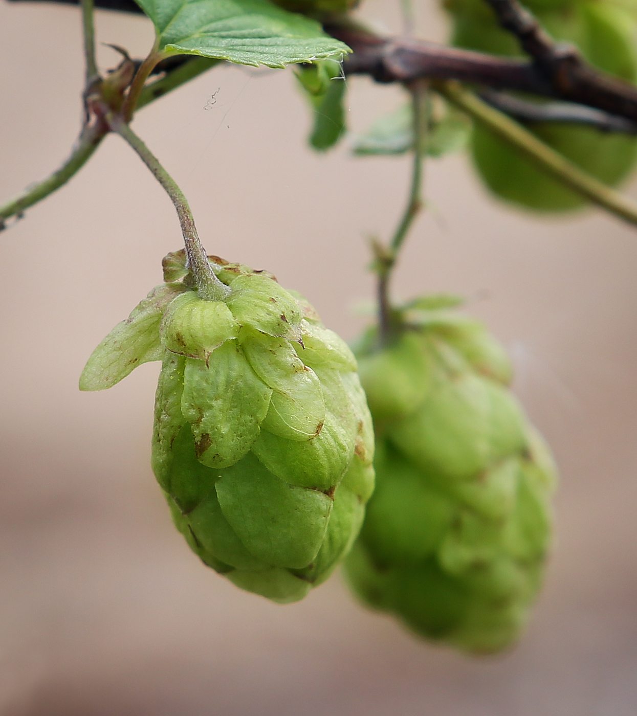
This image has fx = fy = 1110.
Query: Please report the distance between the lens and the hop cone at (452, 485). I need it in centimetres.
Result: Roughly 10.9 centimetres.
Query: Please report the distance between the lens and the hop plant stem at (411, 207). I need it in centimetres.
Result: Roughly 11.3 centimetres.
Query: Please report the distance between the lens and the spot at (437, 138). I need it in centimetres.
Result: Roughly 13.4 centimetres.
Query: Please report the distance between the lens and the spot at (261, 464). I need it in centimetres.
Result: Roughly 7.6 centimetres.
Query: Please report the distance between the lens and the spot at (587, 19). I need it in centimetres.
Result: Roughly 14.2 centimetres.
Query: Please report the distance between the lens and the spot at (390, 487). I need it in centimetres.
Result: Roughly 10.8 centimetres.
